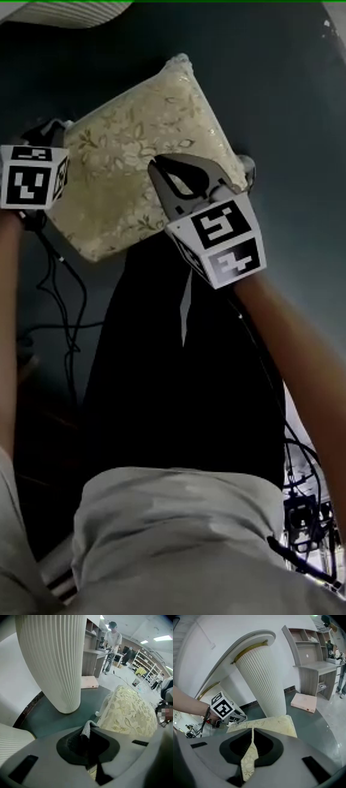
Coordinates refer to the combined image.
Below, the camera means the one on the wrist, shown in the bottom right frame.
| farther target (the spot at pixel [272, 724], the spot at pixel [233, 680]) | the spot at pixel [233, 680] |
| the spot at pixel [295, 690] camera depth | 0.87 m |
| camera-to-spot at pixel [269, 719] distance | 0.20 m |
